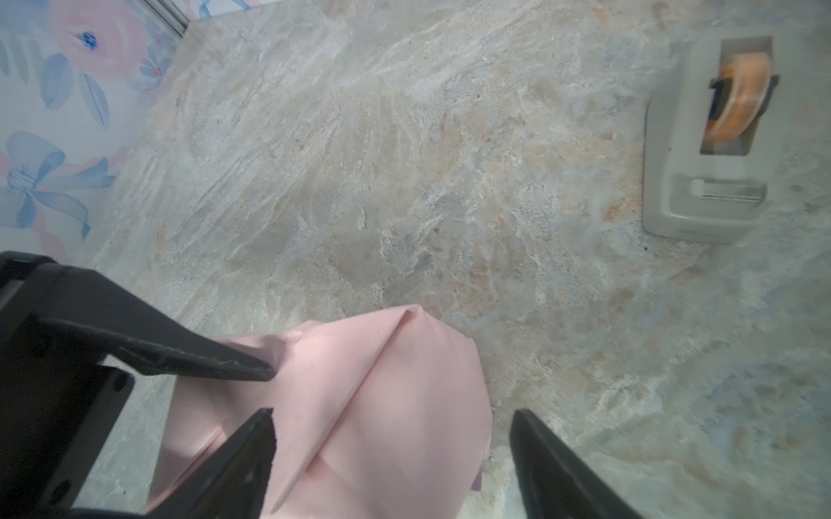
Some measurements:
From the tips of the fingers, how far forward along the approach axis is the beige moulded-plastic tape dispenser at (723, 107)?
Approx. 13.0 cm.
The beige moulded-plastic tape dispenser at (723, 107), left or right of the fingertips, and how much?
Just about 19.9 cm to the right.
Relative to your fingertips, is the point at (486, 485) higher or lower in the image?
The point at (486, 485) is lower in the image.
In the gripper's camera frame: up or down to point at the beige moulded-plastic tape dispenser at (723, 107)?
Up in the wrist-cam view.
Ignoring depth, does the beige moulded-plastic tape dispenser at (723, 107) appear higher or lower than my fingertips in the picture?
The beige moulded-plastic tape dispenser at (723, 107) is higher in the picture.
